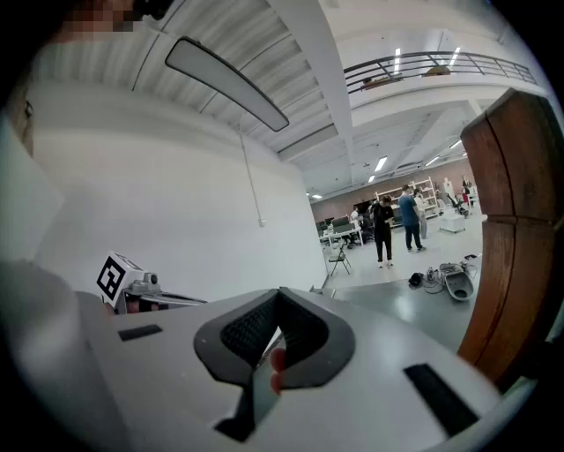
Query: What is the distance between the camera and the surface at (254,207), in meters? Leave out the unit.
Result: 1.47
Query: For this image, determine the depth of the surface at (395,179). Measure in meters. Leave out the unit.
Result: 4.82
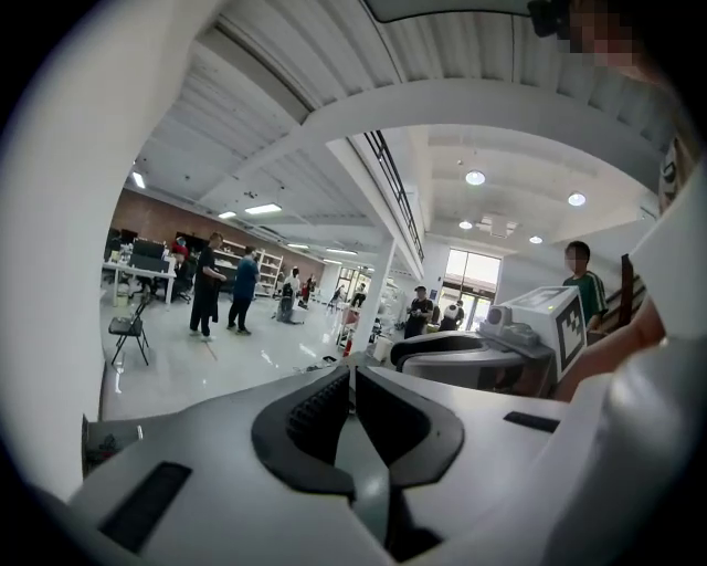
Query: What is the distance between the camera and the surface at (420,236), in meters? Leave out the unit.
Result: 6.99
Query: For this image, determine the depth of the surface at (373,164). Measure in meters. Leave out the unit.
Result: 1.81
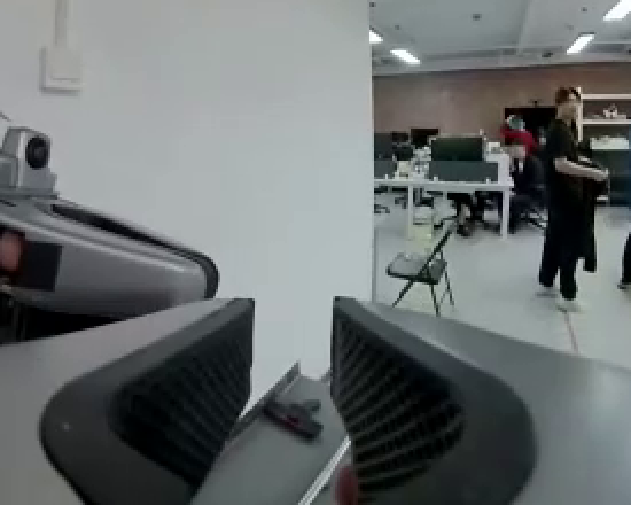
Query: What is the distance between the camera and the surface at (425,88), in meters? Leave out the unit.
Result: 4.51
Query: For this image, determine the depth of the surface at (487,109). Measure in meters. Leave out the unit.
Result: 4.51
